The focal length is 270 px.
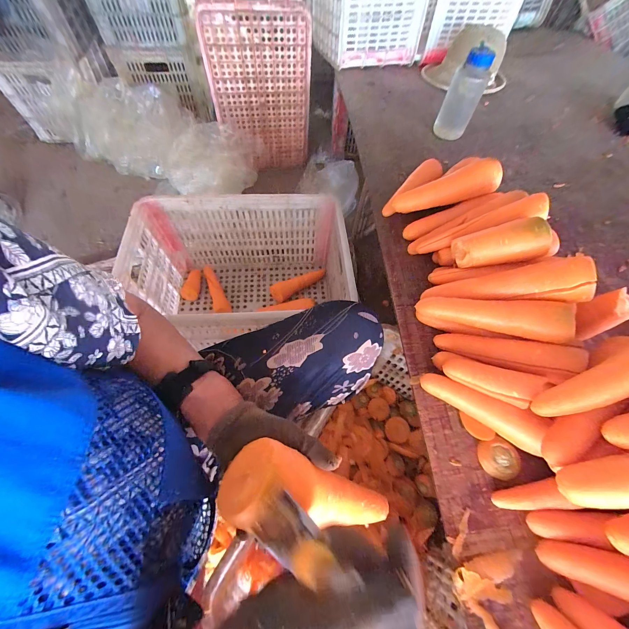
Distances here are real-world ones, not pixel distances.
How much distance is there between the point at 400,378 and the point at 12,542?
645 millimetres

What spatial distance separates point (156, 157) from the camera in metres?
1.028

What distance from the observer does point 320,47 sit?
96.9 centimetres

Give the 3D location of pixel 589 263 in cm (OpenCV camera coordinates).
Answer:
(36.0, -6.7, 35.1)

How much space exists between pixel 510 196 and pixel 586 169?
0.450 m

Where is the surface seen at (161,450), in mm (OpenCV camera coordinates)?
(-147, 132, 259)

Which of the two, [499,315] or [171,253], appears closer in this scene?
[499,315]

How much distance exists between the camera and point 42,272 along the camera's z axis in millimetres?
200

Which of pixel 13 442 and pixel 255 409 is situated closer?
pixel 13 442

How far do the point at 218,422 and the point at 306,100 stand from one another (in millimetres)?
1105

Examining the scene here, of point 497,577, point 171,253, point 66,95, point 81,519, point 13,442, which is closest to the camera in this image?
point 13,442

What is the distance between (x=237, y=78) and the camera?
2.906 ft

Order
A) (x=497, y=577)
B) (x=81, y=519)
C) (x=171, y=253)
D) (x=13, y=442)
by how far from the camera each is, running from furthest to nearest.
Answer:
(x=171, y=253)
(x=497, y=577)
(x=81, y=519)
(x=13, y=442)

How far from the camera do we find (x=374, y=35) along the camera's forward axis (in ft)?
2.826

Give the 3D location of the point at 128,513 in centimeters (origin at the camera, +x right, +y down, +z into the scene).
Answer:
(-15.2, 16.3, 21.9)

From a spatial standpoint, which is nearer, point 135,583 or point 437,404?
point 135,583

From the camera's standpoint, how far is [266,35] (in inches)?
32.33

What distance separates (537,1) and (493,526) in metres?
1.711

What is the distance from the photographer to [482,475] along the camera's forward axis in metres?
0.366

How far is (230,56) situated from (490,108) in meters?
0.812

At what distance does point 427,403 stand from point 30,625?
16.71 inches

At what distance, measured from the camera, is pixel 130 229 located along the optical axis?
61.9cm

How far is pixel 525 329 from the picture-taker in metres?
0.377
